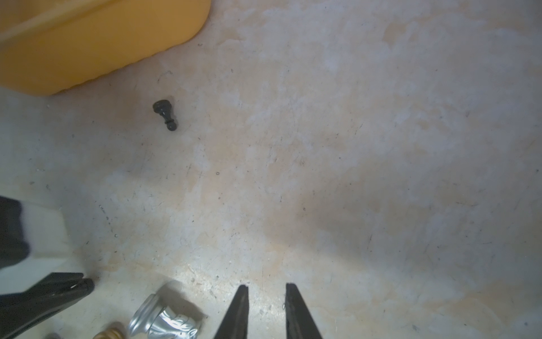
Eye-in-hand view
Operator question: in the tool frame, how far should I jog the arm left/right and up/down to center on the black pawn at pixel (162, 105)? Left 9.4cm / up 6.6cm.
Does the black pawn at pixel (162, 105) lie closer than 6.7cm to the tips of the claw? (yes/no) No.
